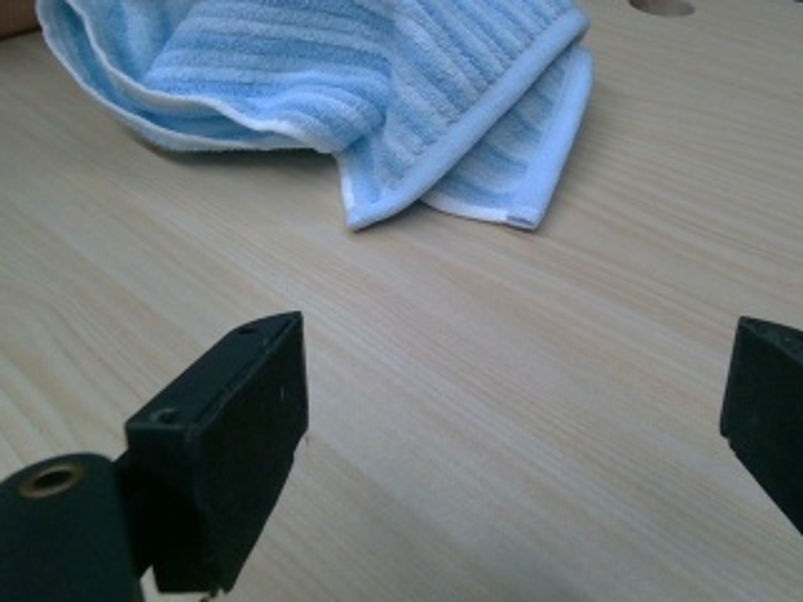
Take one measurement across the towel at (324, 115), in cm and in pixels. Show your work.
True span ≈ 19.6 cm
Edge pixels: (119, 115), (583, 115)
Span in pixels = 583 − 119 = 464 px
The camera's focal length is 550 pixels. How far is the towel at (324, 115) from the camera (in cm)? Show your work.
Depth = focal length × true span ÷ span in pixels = 550 × 19.6 ÷ 464 = 23.2 cm
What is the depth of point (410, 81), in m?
0.212
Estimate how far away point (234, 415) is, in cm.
7.1
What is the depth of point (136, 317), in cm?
18.6
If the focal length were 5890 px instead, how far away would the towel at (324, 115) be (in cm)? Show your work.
Depth = focal length × true span ÷ span in pixels = 5890 × 19.6 ÷ 464 = 248.8 cm
